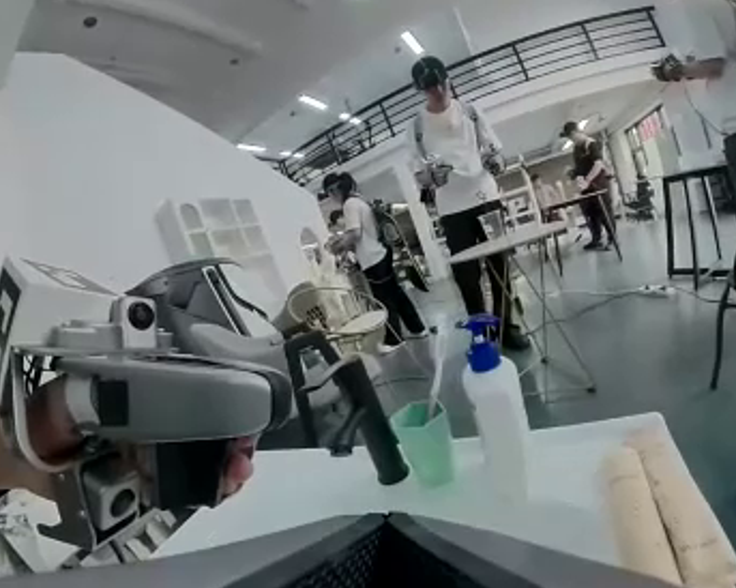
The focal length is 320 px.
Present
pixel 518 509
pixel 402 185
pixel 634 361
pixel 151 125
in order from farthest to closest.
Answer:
pixel 402 185 > pixel 151 125 > pixel 634 361 > pixel 518 509

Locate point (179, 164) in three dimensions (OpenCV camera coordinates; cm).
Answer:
(-182.4, -131.2, 295.3)

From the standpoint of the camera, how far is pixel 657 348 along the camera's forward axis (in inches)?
43.98

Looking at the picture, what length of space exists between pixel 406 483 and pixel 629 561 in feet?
0.890

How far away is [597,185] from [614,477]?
3656 mm

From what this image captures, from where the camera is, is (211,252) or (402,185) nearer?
(211,252)

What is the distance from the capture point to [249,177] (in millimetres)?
3763

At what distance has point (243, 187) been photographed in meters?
3.591

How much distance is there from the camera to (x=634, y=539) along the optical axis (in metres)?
0.167

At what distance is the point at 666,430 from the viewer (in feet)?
0.843

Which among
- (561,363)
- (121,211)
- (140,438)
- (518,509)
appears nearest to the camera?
(140,438)

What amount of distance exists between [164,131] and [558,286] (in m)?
3.959

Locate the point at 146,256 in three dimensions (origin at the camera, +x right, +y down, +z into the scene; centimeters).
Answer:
(-176.8, -35.6, 240.4)

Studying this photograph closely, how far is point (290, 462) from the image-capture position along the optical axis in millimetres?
523

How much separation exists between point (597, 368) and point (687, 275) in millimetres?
1354

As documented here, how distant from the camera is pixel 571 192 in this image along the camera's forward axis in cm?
316.6

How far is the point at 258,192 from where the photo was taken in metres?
3.782

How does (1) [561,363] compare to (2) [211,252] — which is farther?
(2) [211,252]

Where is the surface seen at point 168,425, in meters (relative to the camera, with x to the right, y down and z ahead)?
(-0.079, 0.048, 0.110)

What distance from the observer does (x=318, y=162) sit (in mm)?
5864

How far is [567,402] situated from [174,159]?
366.6 cm

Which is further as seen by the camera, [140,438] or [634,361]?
[634,361]

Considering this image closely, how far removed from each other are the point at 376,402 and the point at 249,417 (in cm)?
28.5
